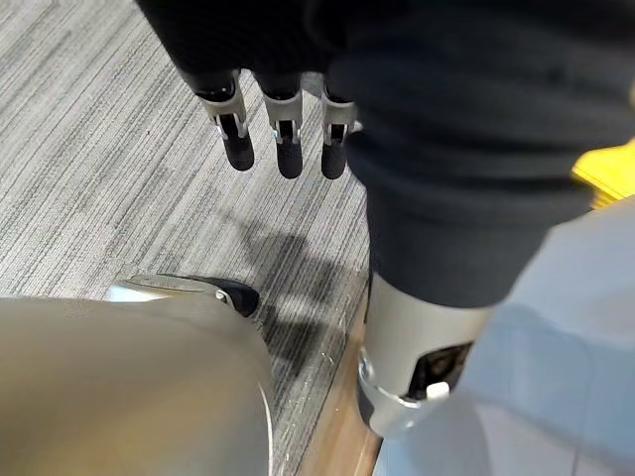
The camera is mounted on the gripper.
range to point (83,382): 108 mm.
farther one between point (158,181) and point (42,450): Point (158,181).
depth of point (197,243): 532 mm.
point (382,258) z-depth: 77 mm.
